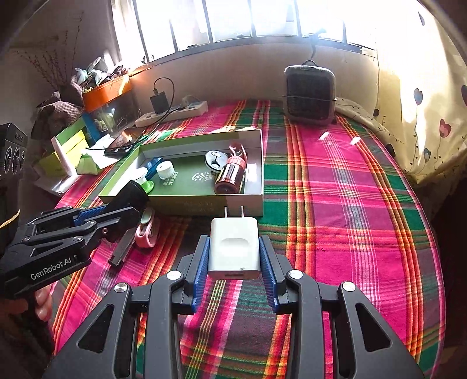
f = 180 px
Between the plaid cloth and the white wall charger, what's closest to the camera?
=> the white wall charger
Estimate how far from the lens the pink clip is.
=> 18.9 cm
Can you tell whether the white wall charger is broader than 5 cm? (yes/no)
=> no
